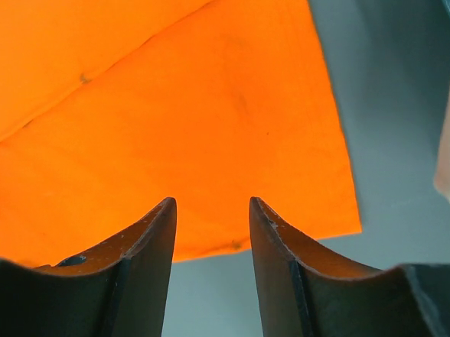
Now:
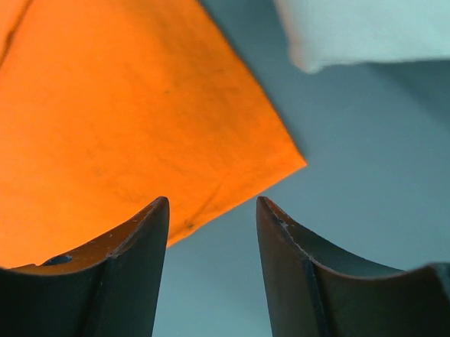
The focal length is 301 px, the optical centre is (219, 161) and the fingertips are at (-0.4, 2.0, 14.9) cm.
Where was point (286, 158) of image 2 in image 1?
[346, 221]
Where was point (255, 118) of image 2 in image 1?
[335, 181]
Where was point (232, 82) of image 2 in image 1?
[328, 147]
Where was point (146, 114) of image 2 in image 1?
[241, 144]
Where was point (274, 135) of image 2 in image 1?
[344, 200]
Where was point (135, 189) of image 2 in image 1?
[201, 199]
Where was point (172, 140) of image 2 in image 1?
[254, 173]
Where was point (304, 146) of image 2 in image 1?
[365, 217]
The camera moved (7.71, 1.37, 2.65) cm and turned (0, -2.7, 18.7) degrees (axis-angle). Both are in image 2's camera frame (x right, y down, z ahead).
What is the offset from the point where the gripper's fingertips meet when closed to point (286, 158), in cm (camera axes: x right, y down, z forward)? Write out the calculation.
In image 1: (346, 221)
Lens distortion: small
With the camera's turn undone = (346, 221) rotated by (0, 2.7, -18.7) degrees = (376, 175)
Shift in x = 376 - 286 = 90 px
Pixels from centre = 376 - 219 = 157 px
Depth = (focal length * move right - pixels from centre * move ahead) / shift = (301 * 7.71 - 157 * 2.65) / 90 = (2320.71 - 416.05) / 90 = 1904.66 / 90 = 21.2 cm
Right of the camera = (x - centre x) * depth / focal length = (286 - 219) * 21.2 / 301 = 4.7 cm
Down from the camera = (y - centre y) * depth / focal length = (158 - 161) * 21.2 / 301 = -0.2 cm
Offset = (right, down, depth) - fingertips = (4.7, -0.2, 21.2) - (-0.4, 2.0, 14.9) = (5.1, -2.2, 6.3) cm
Would closing now pinch that exact spot? no
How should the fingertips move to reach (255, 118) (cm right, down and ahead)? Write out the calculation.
In image 1: (335, 181)
Lens distortion: small
With the camera's turn undone = (335, 181) rotated by (0, 2.7, -18.7) degrees = (352, 140)
Shift in x = 352 - 255 = 97 px
Pixels from centre = 352 - 219 = 133 px
Depth = (focal length * move right - pixels from centre * move ahead) / shift = (301 * 7.71 - 133 * 2.65) / 97 = (2320.71 - 352.45) / 97 = 1968.26 / 97 = 20.3 cm
Right of the camera = (x - centre x) * depth / focal length = (255 - 219) * 20.3 / 301 = 2.4 cm
Down from the camera = (y - centre y) * depth / focal length = (118 - 161) * 20.3 / 301 = -2.9 cm
Offset = (right, down, depth) - fingertips = (2.4, -2.9, 20.3) - (-0.4, 2.0, 14.9) = (2.8, -4.9, 5.4) cm
Would closing now pinch that exact spot? no
